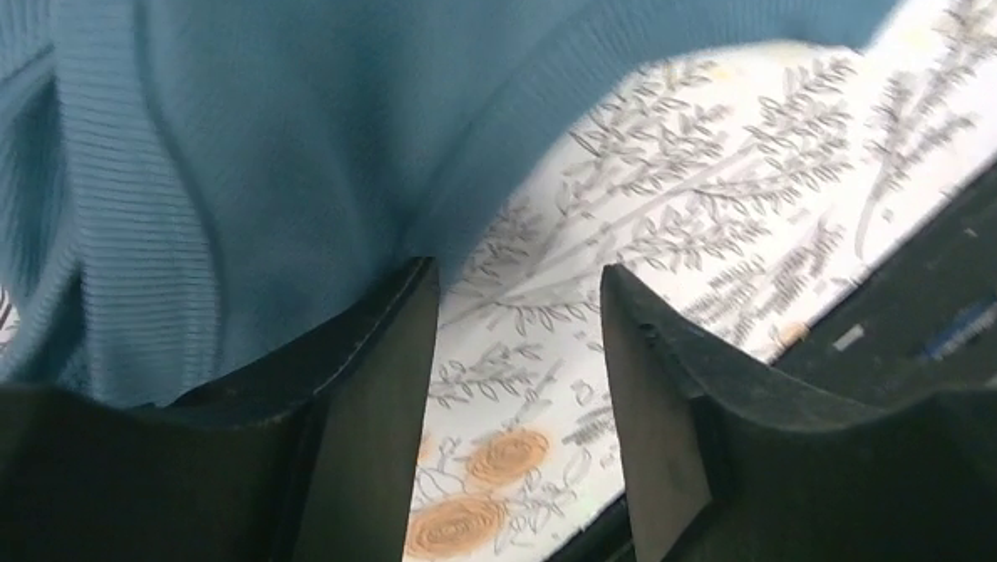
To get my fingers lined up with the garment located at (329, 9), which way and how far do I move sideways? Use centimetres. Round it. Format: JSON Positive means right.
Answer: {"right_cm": -3}
